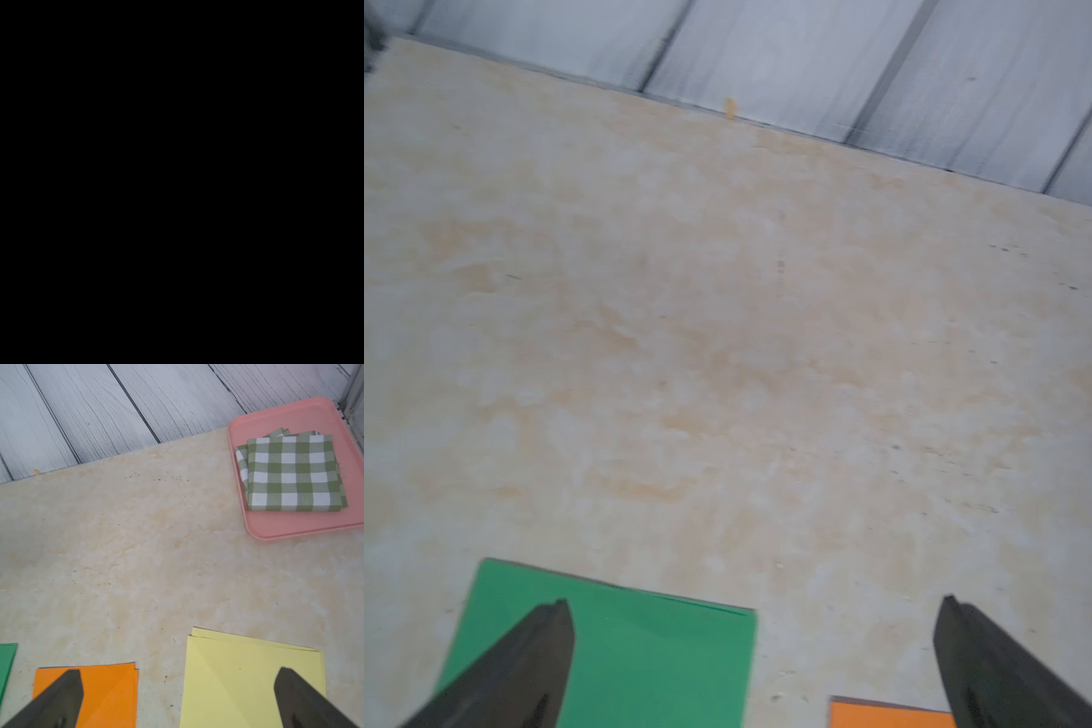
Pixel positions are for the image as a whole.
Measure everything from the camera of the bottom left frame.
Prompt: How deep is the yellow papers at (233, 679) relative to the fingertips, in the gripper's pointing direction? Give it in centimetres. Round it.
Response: I'd say 13 centimetres.

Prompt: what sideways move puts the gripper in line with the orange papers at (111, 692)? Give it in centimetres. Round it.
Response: 11 centimetres left.

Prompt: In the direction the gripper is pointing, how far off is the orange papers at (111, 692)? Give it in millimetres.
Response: Around 139 millimetres forward.

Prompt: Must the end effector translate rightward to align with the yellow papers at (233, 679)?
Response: yes

